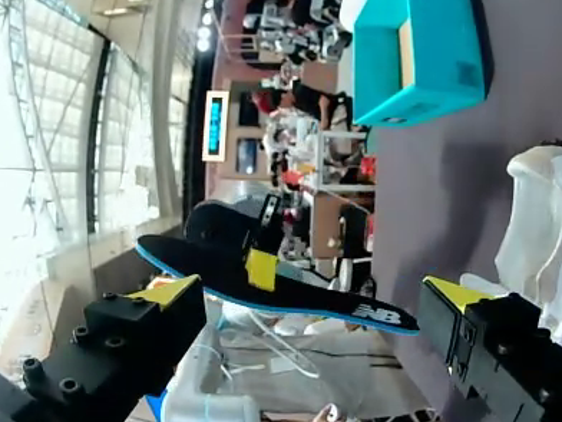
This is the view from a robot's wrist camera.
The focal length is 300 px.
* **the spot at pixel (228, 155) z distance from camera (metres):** 7.3
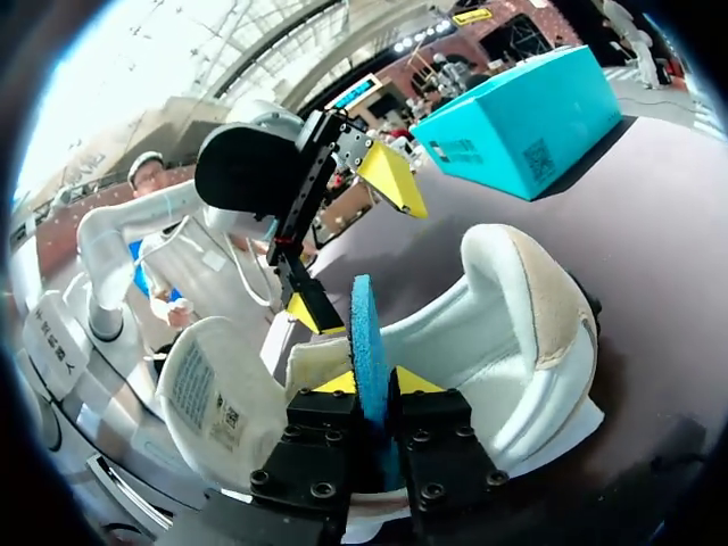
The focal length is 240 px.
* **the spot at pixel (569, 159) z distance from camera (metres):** 0.2
